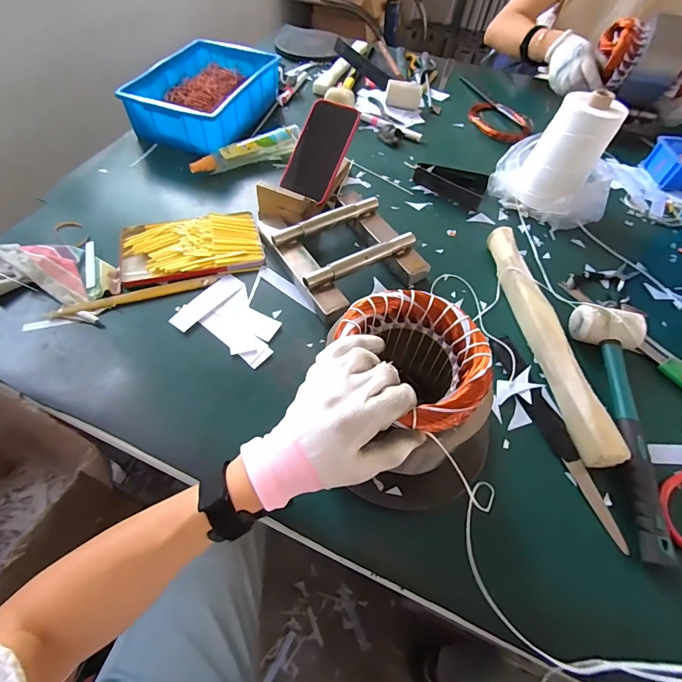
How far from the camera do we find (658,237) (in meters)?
0.645

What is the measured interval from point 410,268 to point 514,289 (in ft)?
0.456

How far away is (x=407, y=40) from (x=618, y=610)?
9.110ft

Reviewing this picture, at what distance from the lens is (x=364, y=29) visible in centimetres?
145.4

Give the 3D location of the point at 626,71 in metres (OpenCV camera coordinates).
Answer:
(0.530, -0.508, 0.728)

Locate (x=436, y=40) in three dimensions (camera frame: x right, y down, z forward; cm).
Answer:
(54.1, -174.8, 215.5)

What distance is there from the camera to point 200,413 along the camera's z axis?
0.427 m

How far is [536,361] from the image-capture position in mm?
503

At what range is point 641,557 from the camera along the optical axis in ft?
1.276

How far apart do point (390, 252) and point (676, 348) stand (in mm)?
390

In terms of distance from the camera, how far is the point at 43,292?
478 mm

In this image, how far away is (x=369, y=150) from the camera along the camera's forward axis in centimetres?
72.5

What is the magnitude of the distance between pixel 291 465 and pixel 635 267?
601 mm

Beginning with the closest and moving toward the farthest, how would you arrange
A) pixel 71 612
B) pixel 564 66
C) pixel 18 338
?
pixel 71 612 < pixel 18 338 < pixel 564 66

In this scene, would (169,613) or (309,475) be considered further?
(169,613)

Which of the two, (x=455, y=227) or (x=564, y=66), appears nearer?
(x=455, y=227)

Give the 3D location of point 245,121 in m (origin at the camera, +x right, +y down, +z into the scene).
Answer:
(-0.184, -0.422, 0.693)

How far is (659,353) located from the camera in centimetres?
51.4

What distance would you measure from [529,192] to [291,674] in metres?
1.069

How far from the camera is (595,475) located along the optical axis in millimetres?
436

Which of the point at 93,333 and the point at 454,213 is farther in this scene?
the point at 454,213

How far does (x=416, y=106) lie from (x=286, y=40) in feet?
1.437

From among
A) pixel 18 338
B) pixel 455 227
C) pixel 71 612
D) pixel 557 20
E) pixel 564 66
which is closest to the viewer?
pixel 71 612
